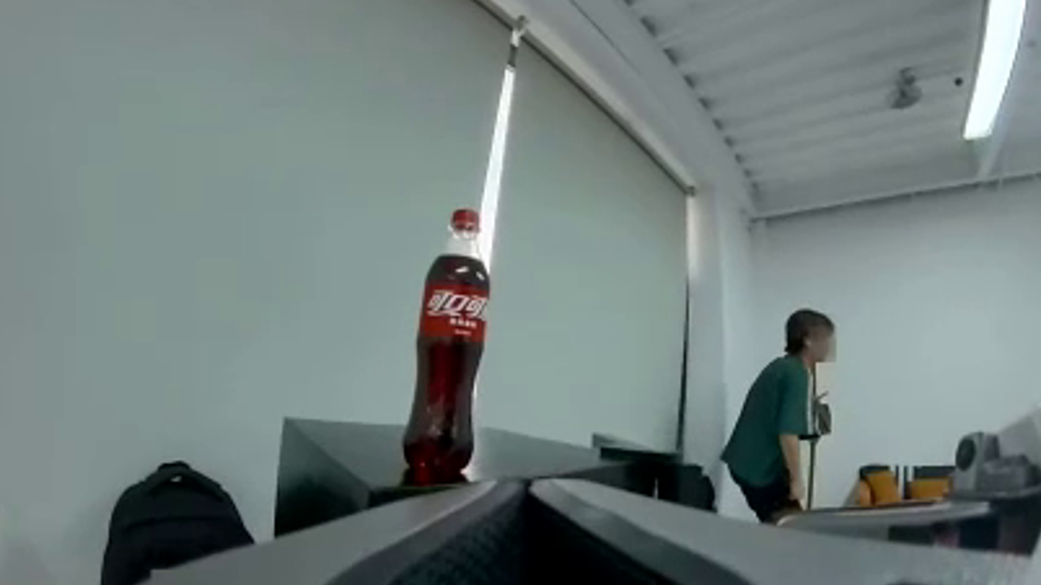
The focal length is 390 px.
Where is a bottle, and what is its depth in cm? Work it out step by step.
Position in the image: (451, 350)
Edges: (414, 344), (481, 351)
Size in the image = sqrt((481 - 414)**2 + (351 - 344)**2) = 67 px
Actual size ~ 5.9 cm
Depth = focal length * actual size / size in the image = 390 * 5.9 / 67 = 34.3 cm
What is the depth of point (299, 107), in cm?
86.2
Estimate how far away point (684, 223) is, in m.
2.692
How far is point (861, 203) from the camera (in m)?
2.814
